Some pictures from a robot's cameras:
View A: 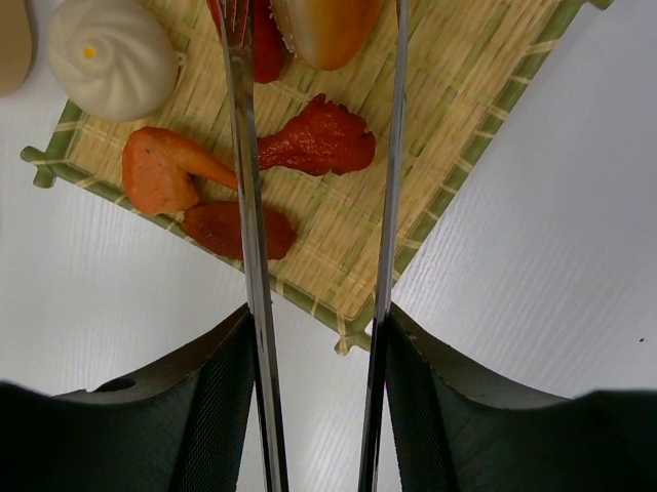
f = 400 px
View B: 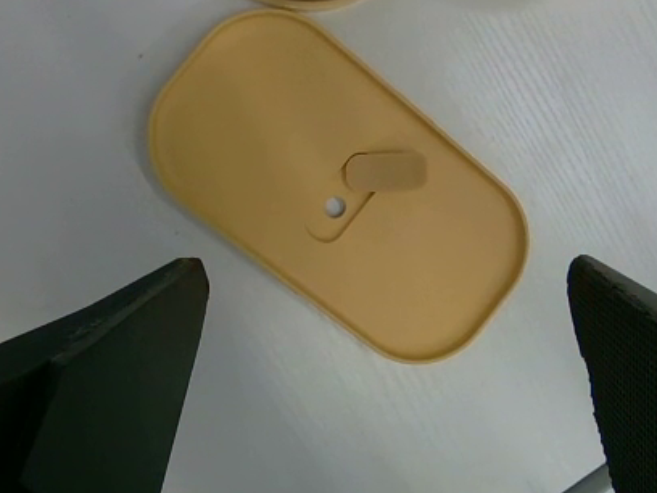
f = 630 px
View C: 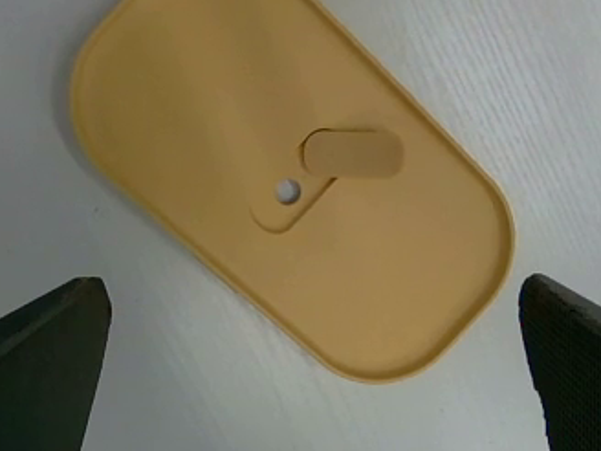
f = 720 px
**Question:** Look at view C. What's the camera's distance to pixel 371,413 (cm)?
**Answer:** Approximately 30.8 centimeters.

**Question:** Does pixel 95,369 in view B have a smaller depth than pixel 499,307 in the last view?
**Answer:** Yes.

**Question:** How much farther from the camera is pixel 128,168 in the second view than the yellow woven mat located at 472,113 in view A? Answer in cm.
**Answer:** 8.7 centimeters.

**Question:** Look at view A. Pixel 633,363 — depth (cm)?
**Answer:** Approximately 24.1 centimeters.

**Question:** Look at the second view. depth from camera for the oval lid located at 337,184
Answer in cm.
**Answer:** Approximately 29.6 centimeters.

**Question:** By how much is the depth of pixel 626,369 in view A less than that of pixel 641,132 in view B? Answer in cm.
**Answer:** 7.2 centimeters.

